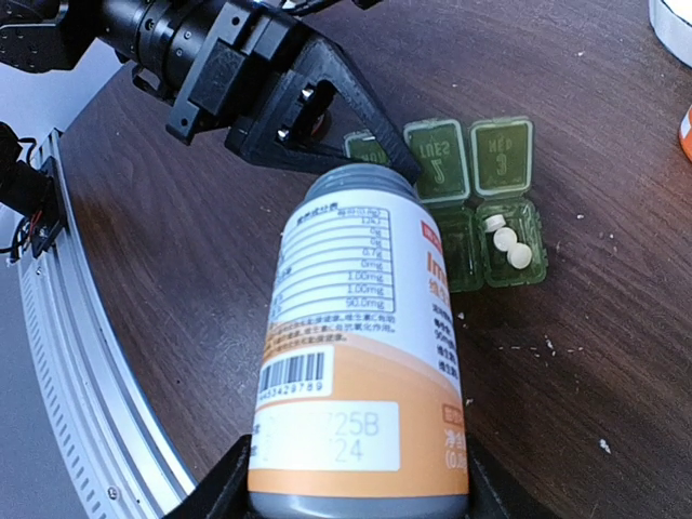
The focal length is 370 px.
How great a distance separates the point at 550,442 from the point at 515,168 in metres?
0.132

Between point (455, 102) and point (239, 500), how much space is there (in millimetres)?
253

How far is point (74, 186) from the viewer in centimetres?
36.6

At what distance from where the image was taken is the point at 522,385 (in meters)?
0.159

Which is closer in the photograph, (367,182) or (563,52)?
(367,182)

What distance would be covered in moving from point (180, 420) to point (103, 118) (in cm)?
43.5

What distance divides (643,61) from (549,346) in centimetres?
24.9

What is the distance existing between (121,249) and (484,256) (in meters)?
0.293

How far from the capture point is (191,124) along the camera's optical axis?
0.130 meters

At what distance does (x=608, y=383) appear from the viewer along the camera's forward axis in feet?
0.474

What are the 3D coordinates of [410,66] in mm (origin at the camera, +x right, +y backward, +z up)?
(47, -261, 150)

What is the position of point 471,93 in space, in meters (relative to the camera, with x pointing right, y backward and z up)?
(0.086, -0.233, 0.116)

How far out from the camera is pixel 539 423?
15.0cm

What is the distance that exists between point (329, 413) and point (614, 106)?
267 millimetres

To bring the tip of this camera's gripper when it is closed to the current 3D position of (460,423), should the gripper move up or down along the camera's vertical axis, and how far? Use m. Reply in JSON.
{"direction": "up", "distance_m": 0.018}

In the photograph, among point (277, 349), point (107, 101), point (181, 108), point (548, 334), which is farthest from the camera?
point (107, 101)

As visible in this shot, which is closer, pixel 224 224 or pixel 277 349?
pixel 277 349

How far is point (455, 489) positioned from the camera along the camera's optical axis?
61 millimetres

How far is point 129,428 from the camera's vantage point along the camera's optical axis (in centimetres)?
21.4

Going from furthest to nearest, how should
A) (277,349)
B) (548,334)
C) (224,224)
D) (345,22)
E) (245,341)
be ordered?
(345,22), (224,224), (245,341), (548,334), (277,349)

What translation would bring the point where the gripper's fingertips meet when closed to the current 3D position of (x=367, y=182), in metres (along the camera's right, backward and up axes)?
(0.003, -0.014, 0.076)

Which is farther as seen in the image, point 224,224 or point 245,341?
point 224,224

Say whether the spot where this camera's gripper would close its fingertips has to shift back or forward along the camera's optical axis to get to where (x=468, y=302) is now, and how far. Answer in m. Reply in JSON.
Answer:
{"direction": "forward", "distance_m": 0.091}

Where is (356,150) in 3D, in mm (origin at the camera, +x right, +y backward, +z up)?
(2, -169, 50)

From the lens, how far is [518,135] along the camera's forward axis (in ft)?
0.467

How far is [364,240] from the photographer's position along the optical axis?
0.090 meters

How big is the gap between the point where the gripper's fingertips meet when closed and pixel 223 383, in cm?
14.2
